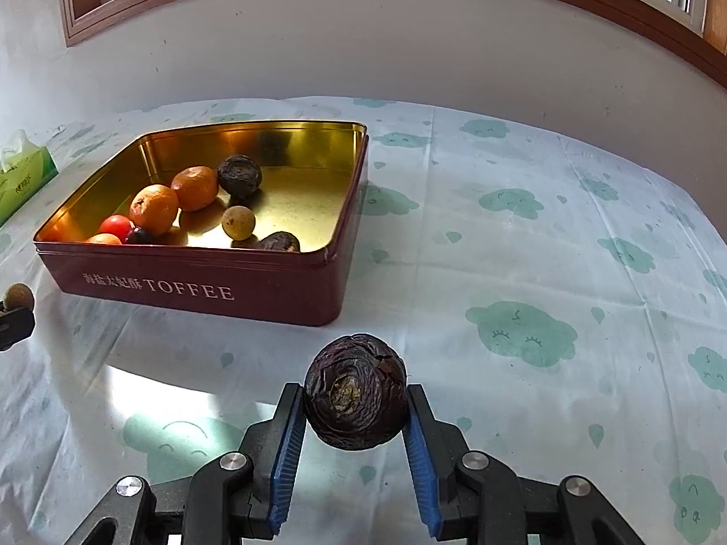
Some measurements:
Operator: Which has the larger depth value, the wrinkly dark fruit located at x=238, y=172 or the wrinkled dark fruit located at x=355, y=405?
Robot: the wrinkly dark fruit
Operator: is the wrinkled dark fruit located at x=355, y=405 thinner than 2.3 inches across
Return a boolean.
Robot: true
